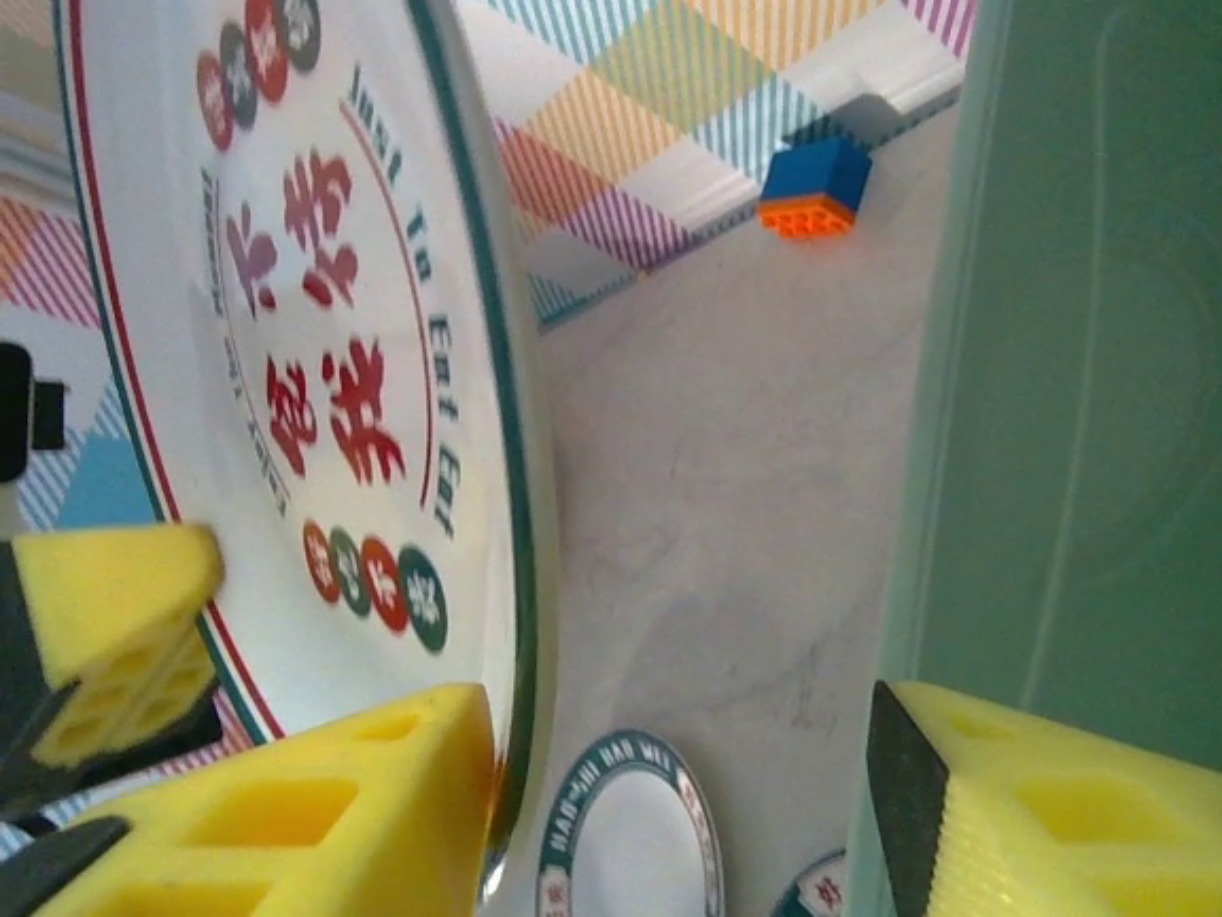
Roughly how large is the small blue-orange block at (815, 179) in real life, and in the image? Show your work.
Actual size ≈ 6.5 cm
Endpoints: (799, 236), (828, 139)
Size in pixels = √((828 − 799)² + (236 − 139)²) = 101 px
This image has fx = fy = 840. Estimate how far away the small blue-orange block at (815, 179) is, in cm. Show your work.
Distance = focal length × actual size / size in pixels = 840 × 6.5 / 101 = 54.1 cm
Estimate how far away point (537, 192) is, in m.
0.669
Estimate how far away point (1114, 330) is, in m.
0.243
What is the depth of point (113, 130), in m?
0.171
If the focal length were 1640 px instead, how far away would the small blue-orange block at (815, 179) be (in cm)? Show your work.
Distance = focal length × actual size / size in pixels = 1640 × 6.5 / 101 = 105.5 cm
